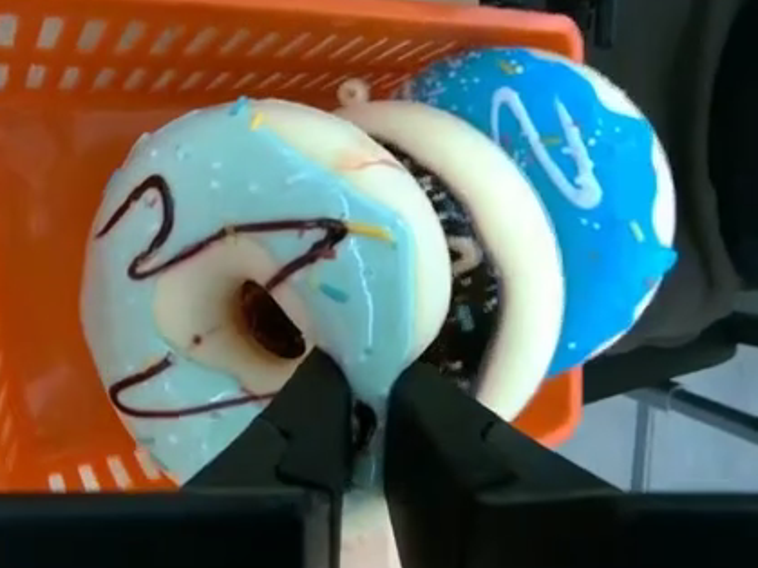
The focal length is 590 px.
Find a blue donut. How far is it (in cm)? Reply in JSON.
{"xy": [534, 98], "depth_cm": 12.3}
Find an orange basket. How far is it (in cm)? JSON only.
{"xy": [31, 58], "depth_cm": 11.3}
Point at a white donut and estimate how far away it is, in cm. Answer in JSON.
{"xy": [261, 203], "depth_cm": 9.4}
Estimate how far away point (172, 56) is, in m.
0.123
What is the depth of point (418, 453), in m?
0.075
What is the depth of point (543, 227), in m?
0.108
